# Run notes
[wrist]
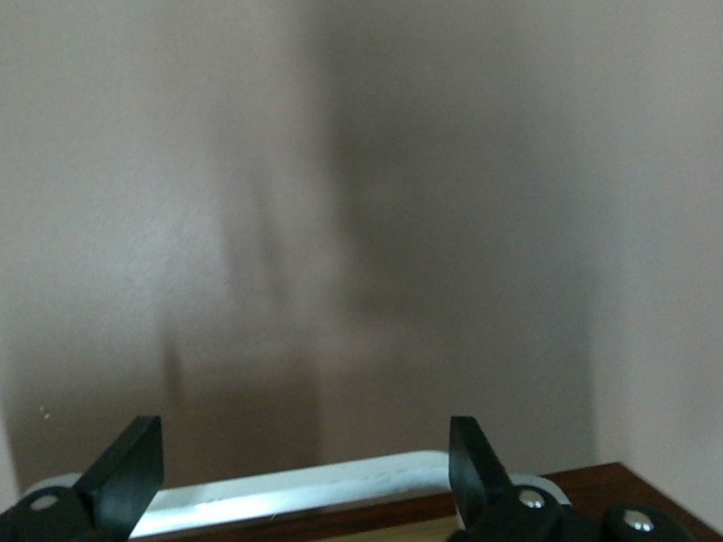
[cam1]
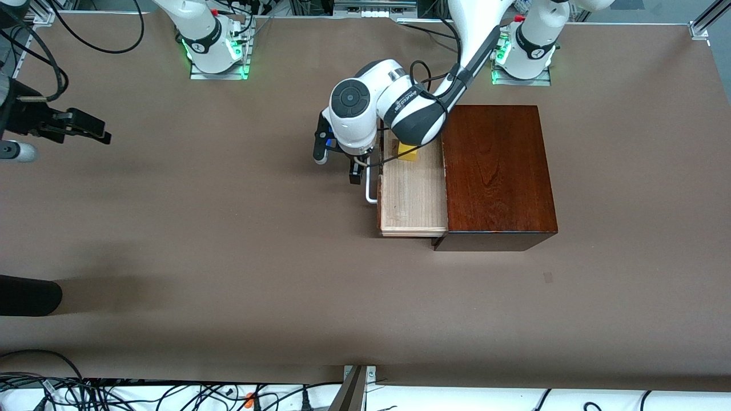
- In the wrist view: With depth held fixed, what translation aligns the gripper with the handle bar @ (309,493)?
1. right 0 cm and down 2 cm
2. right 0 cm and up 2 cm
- 1.
